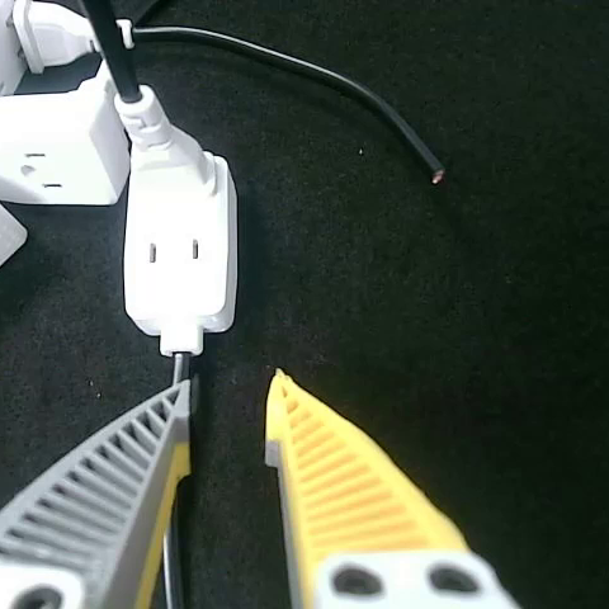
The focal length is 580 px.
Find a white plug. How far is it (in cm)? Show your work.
Pixel: (182, 199)
Edges: (175, 127), (185, 350)
Size in the image = sqrt((185 - 175)^2 + (350 - 127)^2) = 223 px
True size: about 5.9 cm
Depth = focal length * true size / size in the image = 580 * 5.9 / 223 = 15.3 cm
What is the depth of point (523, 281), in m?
0.166
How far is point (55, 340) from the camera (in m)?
0.178
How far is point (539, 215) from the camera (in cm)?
17.2
